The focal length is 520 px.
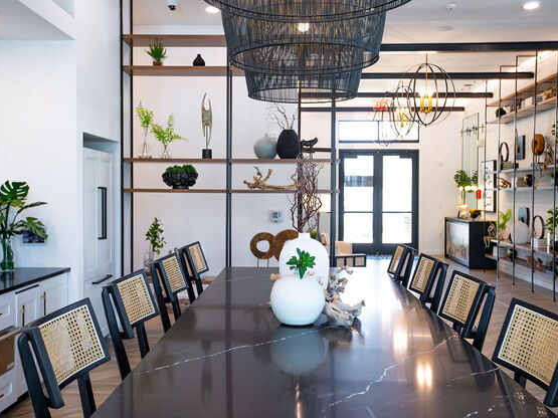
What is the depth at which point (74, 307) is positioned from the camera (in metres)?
1.73

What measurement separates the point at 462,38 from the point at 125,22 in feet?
13.9

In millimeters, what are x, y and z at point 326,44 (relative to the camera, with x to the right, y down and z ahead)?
(181, -630, 1996)

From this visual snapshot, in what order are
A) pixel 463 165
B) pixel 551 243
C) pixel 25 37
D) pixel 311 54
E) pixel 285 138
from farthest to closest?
pixel 463 165, pixel 551 243, pixel 285 138, pixel 25 37, pixel 311 54

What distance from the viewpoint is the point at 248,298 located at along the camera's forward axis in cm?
266

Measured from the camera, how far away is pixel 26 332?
56.3 inches

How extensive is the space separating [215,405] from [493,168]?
9.19m

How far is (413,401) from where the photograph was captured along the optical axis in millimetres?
1347

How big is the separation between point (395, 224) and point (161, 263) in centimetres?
916

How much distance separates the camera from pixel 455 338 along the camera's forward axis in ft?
6.37

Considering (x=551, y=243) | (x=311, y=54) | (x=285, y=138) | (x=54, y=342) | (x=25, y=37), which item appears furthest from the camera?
(x=551, y=243)

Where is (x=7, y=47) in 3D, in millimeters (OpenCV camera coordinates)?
(-1970, -1171, 3762)

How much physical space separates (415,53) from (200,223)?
11.3ft

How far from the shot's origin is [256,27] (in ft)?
6.17

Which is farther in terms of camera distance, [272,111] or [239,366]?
[272,111]

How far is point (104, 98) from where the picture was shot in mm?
4435

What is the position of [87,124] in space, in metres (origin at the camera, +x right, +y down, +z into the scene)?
(-1.49, -0.66, 4.05)

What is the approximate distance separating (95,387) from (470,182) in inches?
340

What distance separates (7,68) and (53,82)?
334 millimetres

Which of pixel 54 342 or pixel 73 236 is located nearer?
pixel 54 342

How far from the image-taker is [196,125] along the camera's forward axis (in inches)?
223

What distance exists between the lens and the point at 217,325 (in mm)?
2129

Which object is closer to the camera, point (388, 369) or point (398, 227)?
point (388, 369)
